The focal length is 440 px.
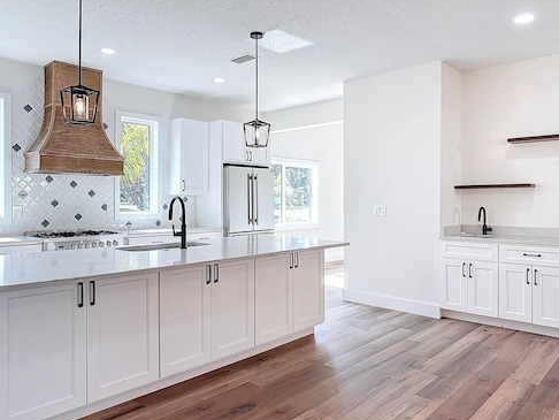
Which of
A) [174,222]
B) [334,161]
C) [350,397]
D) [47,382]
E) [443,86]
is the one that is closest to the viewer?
[47,382]

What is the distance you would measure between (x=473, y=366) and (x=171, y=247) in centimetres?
254

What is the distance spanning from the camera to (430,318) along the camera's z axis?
4566mm

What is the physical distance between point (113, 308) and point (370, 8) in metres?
2.71

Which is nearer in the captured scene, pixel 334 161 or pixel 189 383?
pixel 189 383

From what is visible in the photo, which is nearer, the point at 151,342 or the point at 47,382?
the point at 47,382

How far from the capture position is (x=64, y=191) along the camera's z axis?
5.00m

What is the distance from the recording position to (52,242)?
4.32 m

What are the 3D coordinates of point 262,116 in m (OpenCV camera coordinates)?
(-0.27, -1.51, 7.10)

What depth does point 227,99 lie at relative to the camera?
6398 mm

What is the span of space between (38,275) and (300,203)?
679 centimetres

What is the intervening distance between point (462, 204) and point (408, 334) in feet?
5.67

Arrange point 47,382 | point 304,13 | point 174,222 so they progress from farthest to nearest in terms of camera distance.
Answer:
point 174,222 → point 304,13 → point 47,382

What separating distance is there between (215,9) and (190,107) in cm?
303

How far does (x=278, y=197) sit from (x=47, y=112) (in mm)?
4535

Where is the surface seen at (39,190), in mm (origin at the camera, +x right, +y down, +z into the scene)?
(-2581, -215, 4834)

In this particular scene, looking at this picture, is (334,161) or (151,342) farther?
(334,161)

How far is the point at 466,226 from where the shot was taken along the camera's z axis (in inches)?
192

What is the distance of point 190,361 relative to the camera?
300 cm

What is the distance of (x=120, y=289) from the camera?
264cm

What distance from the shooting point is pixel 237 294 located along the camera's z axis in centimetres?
328

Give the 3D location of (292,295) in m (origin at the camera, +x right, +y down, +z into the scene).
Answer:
(0.11, 0.72, 3.74)

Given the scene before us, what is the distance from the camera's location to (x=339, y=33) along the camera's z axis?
3.72m
